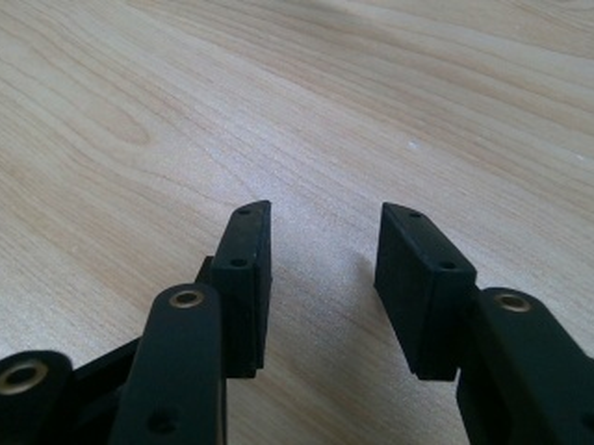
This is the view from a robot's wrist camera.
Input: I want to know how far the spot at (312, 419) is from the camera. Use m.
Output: About 0.096 metres from the camera.
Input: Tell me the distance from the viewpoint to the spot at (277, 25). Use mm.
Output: The spot at (277, 25) sits about 157 millimetres away.
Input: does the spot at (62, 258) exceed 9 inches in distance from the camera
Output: No
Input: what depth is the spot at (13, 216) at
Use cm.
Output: Somewhere near 11.7 centimetres.
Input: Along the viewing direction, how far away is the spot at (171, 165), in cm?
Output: Somewhere near 12.7 centimetres.
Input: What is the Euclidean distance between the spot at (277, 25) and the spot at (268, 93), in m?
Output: Looks like 0.036 metres.
